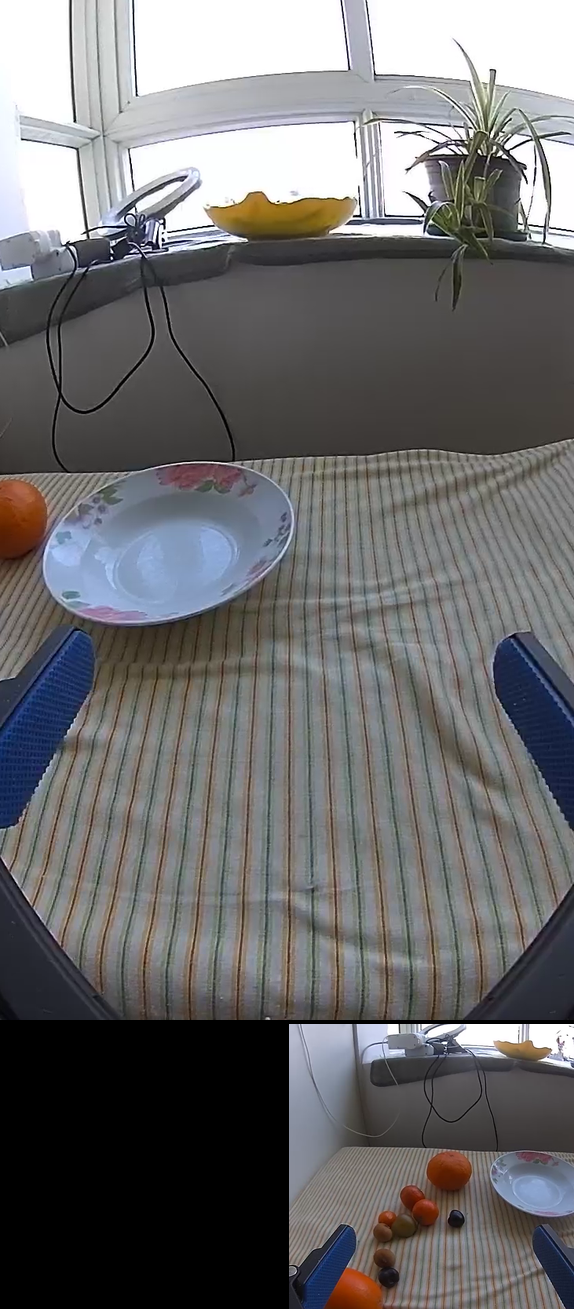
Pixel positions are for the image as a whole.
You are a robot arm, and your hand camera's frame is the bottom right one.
To fit around the greenish fruit located at <404, 1226>, the fingers should spread 1.2 inches.
The greenish fruit located at <404, 1226> has a depth from the camera of 10.4 inches.
